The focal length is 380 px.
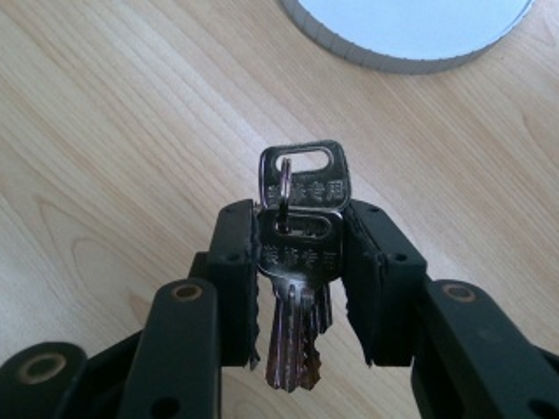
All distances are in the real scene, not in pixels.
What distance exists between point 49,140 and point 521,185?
266mm

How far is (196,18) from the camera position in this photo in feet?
0.715

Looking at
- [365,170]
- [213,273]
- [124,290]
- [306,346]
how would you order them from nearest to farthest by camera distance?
[213,273], [306,346], [124,290], [365,170]

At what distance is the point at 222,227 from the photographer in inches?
3.54

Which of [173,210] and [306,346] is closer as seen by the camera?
[306,346]

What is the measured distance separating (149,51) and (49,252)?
0.403 feet

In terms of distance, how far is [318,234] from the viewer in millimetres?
100

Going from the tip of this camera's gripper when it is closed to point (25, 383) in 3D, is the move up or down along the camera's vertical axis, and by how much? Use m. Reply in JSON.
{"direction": "down", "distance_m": 0.018}

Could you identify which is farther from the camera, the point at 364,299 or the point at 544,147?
the point at 544,147

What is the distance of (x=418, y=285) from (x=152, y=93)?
18.4cm

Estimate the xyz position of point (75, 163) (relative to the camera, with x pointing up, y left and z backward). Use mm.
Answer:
(25, 110, -201)

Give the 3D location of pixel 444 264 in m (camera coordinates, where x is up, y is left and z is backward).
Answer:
(-0.030, -0.091, -0.212)

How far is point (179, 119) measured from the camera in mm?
209

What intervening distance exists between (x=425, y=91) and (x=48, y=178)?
0.217 metres

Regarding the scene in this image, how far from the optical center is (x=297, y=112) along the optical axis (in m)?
0.216

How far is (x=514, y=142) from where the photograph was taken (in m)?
0.226

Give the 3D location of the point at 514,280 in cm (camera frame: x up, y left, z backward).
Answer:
(-3.9, -13.0, -21.4)

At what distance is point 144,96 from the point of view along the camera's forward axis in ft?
0.685

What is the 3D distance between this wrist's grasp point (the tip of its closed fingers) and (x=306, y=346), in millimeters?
32

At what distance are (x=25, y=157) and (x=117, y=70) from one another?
0.227ft

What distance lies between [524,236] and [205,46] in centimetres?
21.2

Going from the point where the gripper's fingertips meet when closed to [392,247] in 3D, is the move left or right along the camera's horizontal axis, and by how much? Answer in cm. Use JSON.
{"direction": "right", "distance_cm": 1.9}

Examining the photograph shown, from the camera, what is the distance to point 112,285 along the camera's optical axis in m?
0.194

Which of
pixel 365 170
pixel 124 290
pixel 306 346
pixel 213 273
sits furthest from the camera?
pixel 365 170

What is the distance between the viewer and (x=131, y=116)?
0.207 m

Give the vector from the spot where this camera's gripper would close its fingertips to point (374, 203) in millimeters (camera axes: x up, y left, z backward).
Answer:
(10, -48, -100)
